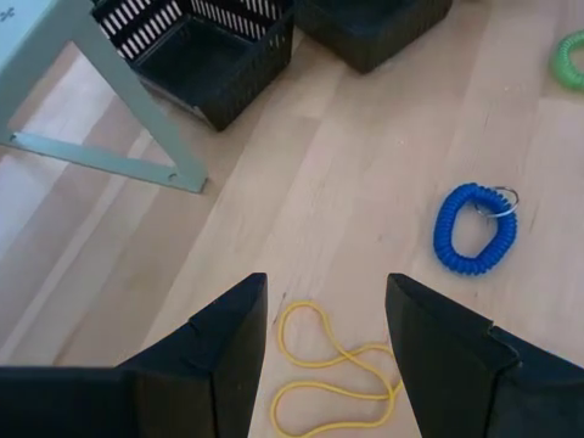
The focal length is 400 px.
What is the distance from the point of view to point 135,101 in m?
0.204

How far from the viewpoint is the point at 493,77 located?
0.935ft

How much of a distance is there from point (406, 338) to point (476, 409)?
2.7 cm

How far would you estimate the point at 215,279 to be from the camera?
0.837 feet

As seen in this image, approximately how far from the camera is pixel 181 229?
10.87 inches

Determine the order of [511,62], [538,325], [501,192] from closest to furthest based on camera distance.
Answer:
1. [538,325]
2. [501,192]
3. [511,62]

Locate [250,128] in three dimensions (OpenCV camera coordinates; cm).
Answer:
(-3.3, -7.0, 30.4)

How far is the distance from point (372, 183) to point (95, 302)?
8.01 inches

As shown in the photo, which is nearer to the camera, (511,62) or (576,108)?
(576,108)

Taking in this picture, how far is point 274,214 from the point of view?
268 millimetres

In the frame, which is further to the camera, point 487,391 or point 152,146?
point 152,146

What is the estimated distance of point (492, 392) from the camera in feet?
0.195

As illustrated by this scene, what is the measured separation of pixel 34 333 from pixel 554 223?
1.109ft

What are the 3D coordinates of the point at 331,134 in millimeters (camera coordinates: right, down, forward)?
(29, -62, 289)

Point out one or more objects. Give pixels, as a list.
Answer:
- yellow rubber band [321, 364]
- blue coil ring [475, 228]

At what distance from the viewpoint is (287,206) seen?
269mm

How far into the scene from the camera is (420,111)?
0.284 meters
